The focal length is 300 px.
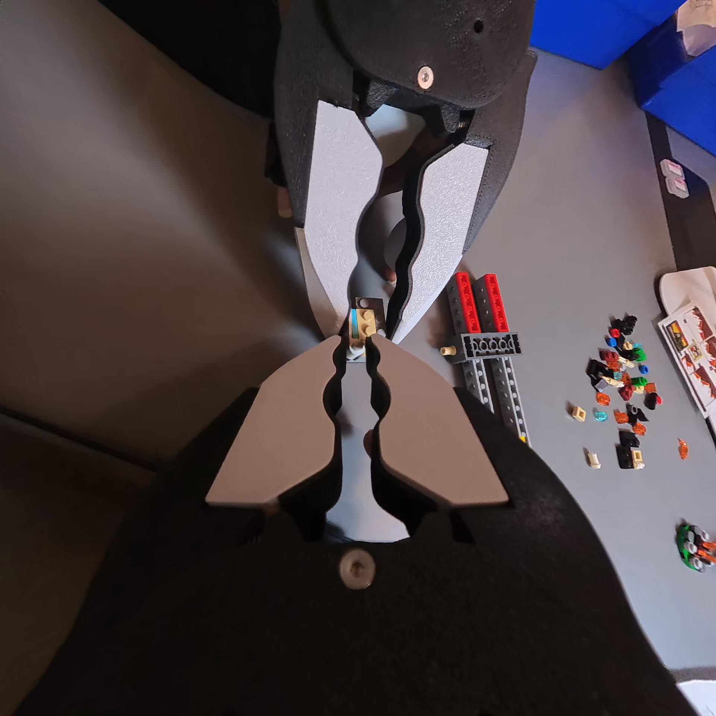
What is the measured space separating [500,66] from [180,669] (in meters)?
0.174

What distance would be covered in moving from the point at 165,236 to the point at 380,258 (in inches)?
4.50

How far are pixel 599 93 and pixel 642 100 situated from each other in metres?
0.083

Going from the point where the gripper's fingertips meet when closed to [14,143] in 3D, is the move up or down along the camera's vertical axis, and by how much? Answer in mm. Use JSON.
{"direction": "up", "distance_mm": 82}

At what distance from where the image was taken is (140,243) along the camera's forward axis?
137 mm

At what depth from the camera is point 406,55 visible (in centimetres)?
9.7

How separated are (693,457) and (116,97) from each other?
1.594 feet

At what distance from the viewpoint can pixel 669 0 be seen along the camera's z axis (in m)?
0.296

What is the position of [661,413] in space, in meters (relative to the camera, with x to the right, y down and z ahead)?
(0.267, 0.049, 0.264)

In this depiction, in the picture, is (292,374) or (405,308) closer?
(292,374)

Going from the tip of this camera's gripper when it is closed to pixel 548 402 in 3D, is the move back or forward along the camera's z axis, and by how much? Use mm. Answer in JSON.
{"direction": "forward", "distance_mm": 70}

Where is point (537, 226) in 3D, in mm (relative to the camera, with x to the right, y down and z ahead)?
(152, -111, 254)

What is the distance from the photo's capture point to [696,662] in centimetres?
21.5

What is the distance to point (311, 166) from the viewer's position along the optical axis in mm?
108

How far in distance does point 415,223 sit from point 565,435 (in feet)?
0.613

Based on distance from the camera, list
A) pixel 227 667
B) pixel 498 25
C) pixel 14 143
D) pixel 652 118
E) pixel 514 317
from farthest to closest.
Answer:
1. pixel 652 118
2. pixel 514 317
3. pixel 14 143
4. pixel 498 25
5. pixel 227 667

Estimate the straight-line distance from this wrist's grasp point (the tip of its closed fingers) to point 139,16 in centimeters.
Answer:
19.7

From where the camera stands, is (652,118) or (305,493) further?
(652,118)

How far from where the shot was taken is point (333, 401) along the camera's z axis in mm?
101

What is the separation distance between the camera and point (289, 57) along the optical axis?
0.308 feet

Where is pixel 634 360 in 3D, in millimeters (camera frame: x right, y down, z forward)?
(237, 2, 257)

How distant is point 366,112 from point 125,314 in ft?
0.416

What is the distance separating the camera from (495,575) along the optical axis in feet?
0.159

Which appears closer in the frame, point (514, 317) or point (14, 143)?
point (14, 143)

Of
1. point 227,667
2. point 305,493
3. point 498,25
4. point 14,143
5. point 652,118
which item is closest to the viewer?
point 227,667

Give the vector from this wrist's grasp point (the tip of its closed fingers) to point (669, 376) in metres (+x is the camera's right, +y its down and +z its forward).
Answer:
(0.293, 0.025, 0.138)

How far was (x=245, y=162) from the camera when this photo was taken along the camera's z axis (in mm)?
166
